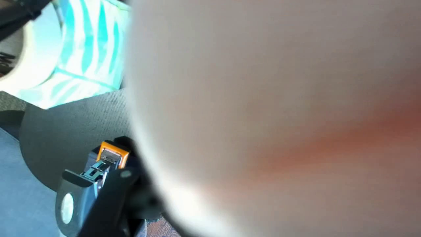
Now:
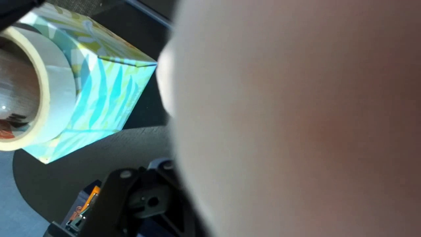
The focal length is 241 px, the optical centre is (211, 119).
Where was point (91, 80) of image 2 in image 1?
[73, 11]
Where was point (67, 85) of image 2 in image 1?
[48, 14]
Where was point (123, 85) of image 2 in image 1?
[109, 29]
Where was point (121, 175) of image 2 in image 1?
on the gripper
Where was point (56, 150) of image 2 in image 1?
[52, 94]
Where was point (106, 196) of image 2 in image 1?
on the gripper
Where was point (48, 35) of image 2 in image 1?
out of view
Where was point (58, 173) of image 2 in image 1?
[65, 146]
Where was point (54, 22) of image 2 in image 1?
out of view
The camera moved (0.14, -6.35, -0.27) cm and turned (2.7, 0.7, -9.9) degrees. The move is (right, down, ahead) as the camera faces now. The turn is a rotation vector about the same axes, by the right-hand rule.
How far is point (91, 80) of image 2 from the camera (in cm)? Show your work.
Same point in image 1: (73, 11)
Lens distortion: small
Without the rotation = (73, 11) rotated by (-2.7, -0.7, 9.9) degrees = (92, 2)
Shift in y = 2 - 80 = -78 px
Pixels from centre = 2 - 119 = -117 px
Depth = (focal length * move down - pixels from centre * move ahead) / shift = (241 * (-6.35) - (-117) * (-0.27)) / (-78) = (-1530.35 - 31.59) / (-78) = -1561.94 / (-78) = 20.0 cm
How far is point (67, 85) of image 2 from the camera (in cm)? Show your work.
Same point in image 1: (48, 14)
Lens distortion: small
Without the rotation = (48, 14) rotated by (-2.7, -0.7, 9.9) degrees = (67, 0)
Shift in y = 0 - 85 = -85 px
Pixels from centre = 0 - 119 = -119 px
Depth = (focal length * move down - pixels from centre * move ahead) / shift = (241 * (-6.35) - (-119) * (-0.27)) / (-85) = (-1530.35 - 32.13) / (-85) = -1562.48 / (-85) = 18.4 cm
